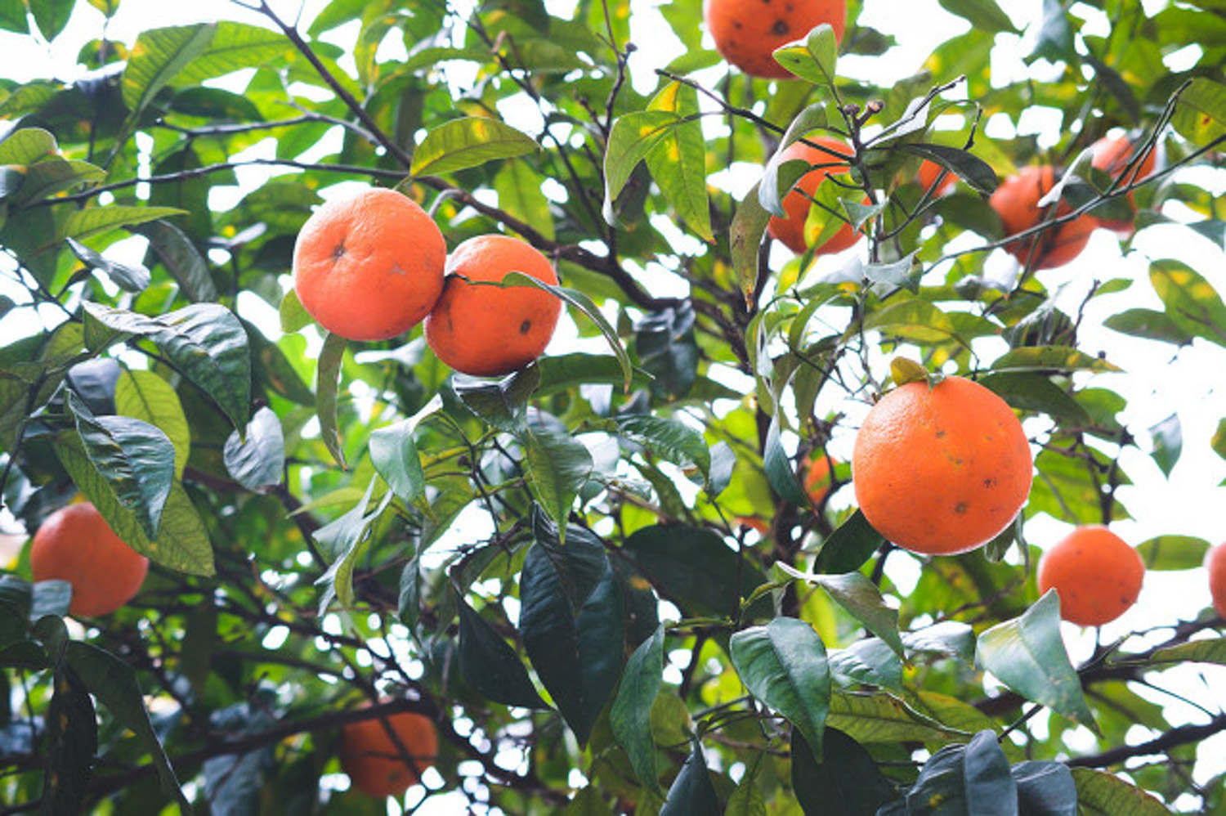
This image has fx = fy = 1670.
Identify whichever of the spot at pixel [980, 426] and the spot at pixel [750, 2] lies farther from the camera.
the spot at pixel [750, 2]
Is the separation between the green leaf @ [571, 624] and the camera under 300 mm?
nope
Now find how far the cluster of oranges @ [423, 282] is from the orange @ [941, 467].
235 mm
